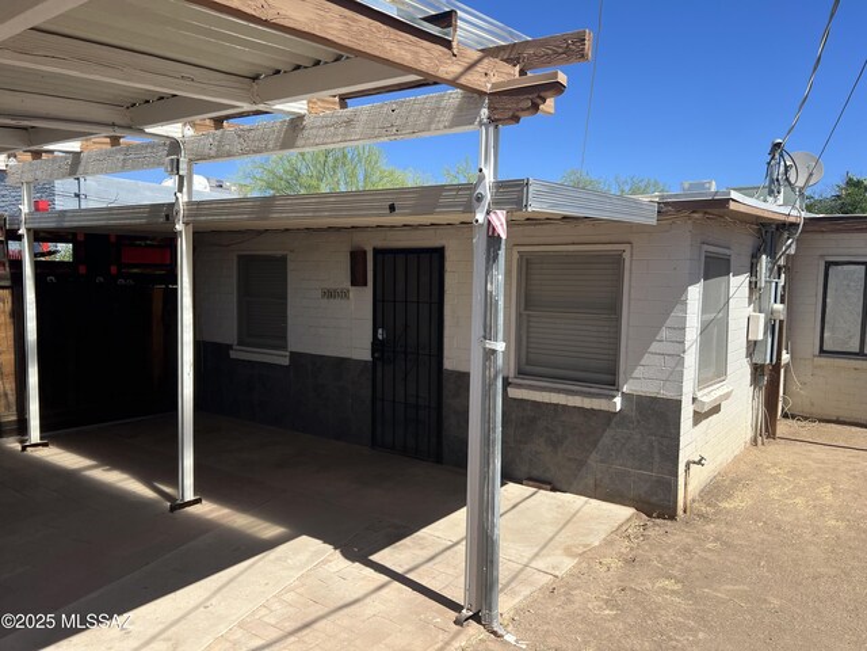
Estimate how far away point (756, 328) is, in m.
7.379
